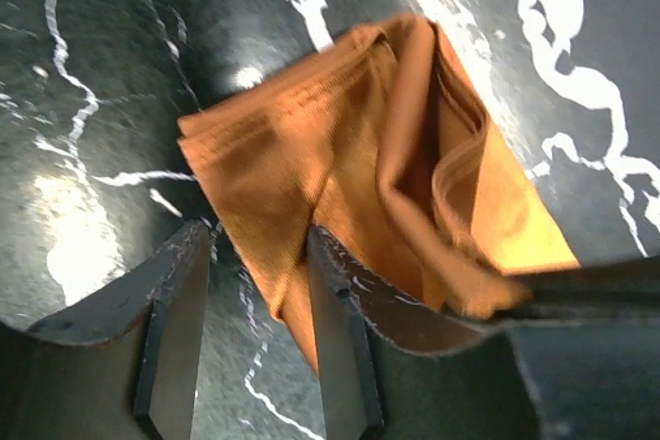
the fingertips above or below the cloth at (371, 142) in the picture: Below.
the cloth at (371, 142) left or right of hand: Right.
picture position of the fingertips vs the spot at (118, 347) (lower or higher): Higher.
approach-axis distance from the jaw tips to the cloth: 2.1 centimeters.
